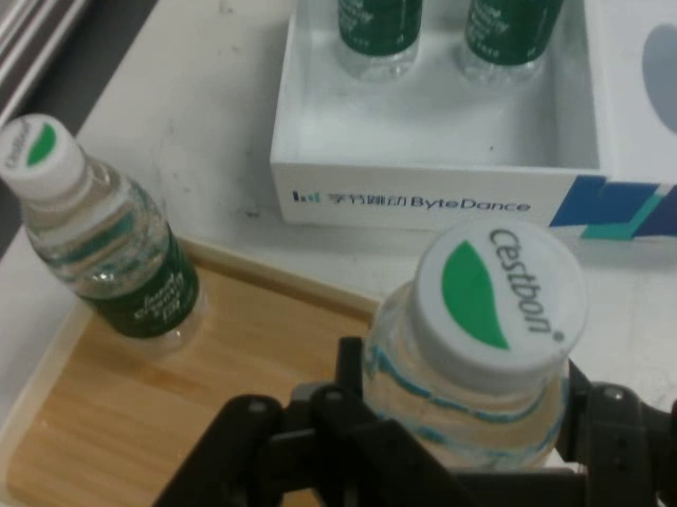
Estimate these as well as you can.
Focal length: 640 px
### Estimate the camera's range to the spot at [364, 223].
0.43 metres

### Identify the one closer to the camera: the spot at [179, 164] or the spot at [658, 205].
the spot at [658, 205]

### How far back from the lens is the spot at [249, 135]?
0.48 metres

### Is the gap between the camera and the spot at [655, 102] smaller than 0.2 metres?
no

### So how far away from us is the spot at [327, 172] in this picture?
0.38 metres

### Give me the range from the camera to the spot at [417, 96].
0.48 metres

